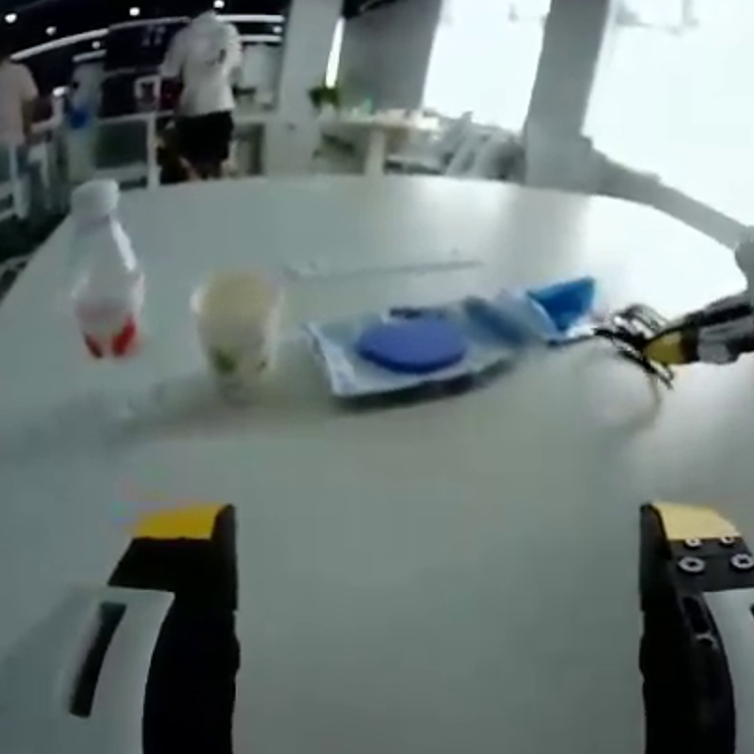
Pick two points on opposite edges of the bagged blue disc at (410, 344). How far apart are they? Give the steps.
Physical size ≈ 10.7 cm
Edges: (355, 344), (468, 344)
Size in pixels = 468 − 355 = 113 px
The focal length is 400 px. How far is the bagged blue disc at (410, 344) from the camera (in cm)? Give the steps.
Distance = focal length × physical size / size in pixels = 400 × 10.7 / 113 = 37.9 cm
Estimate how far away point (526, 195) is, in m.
1.179
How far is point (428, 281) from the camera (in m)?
0.517
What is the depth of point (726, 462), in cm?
31.0
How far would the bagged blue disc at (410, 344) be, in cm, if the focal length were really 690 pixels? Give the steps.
Distance = focal length × physical size / size in pixels = 690 × 10.7 / 113 = 65.3 cm
